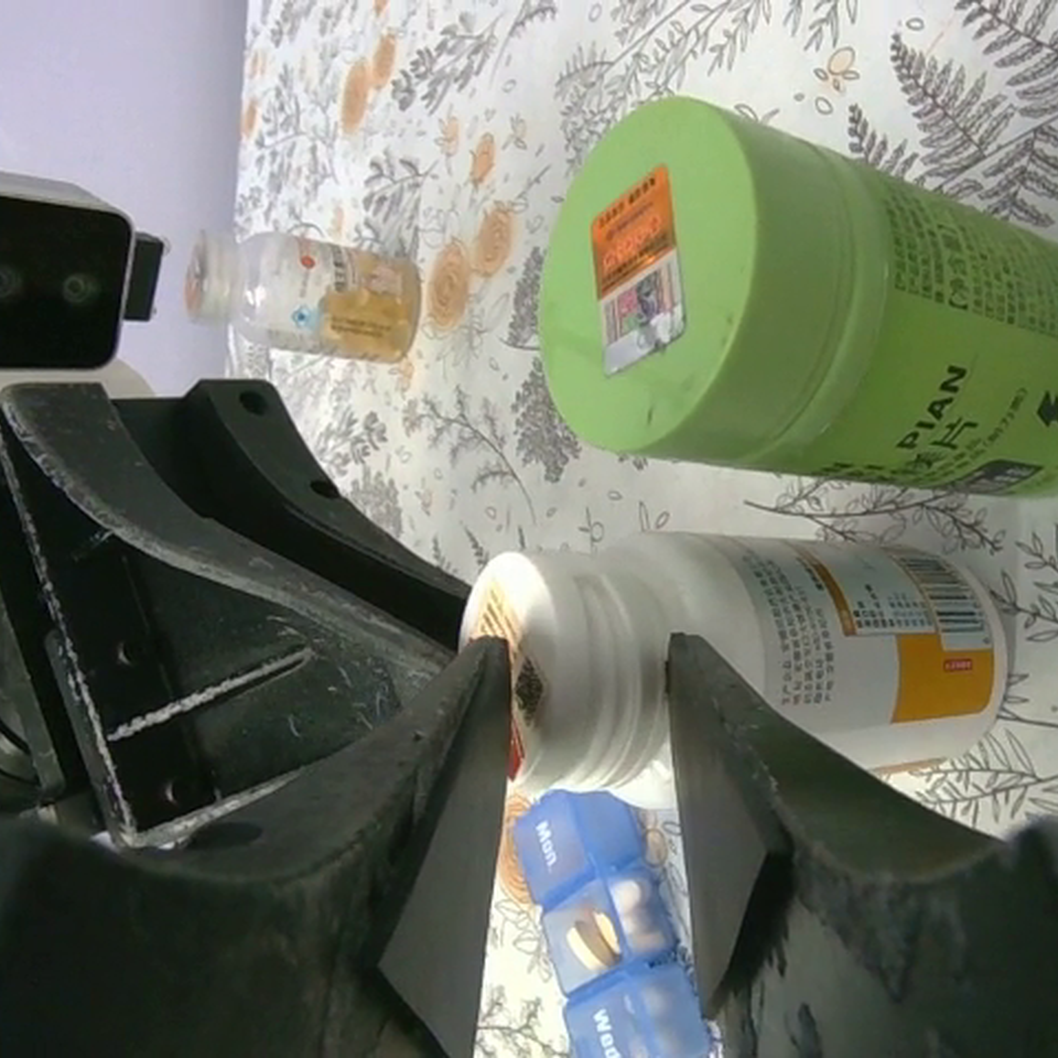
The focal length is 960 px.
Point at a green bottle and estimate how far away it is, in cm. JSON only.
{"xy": [807, 320], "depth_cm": 12.2}
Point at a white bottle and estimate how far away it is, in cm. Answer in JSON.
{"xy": [854, 627], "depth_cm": 17.5}
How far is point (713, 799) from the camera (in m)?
0.09
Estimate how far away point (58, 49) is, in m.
0.73
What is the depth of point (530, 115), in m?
0.37
